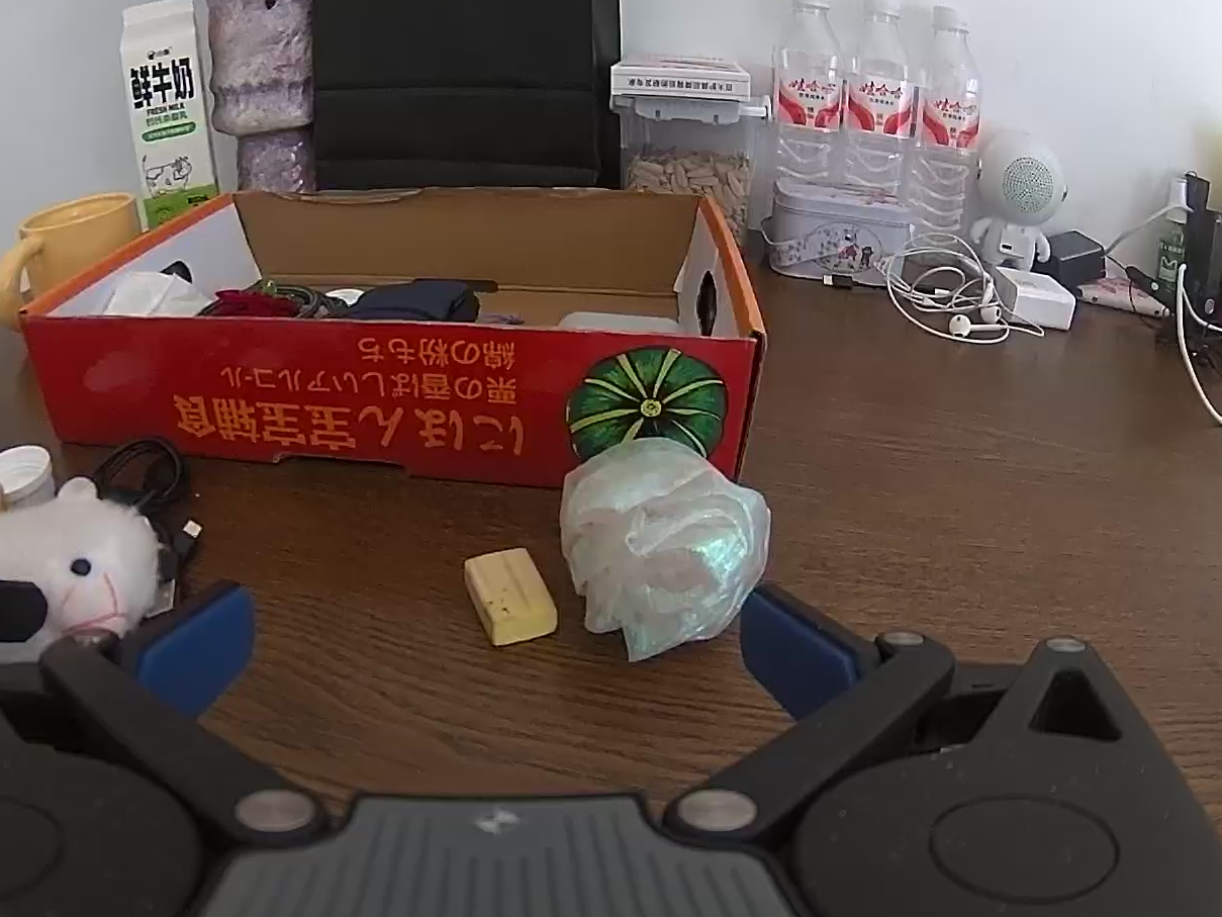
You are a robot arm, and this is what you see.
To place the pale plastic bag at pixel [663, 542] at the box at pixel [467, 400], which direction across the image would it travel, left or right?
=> left
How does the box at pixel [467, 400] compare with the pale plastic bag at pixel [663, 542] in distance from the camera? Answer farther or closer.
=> farther
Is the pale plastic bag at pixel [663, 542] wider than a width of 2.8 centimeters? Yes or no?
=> yes
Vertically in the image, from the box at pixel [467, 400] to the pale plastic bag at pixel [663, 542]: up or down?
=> down
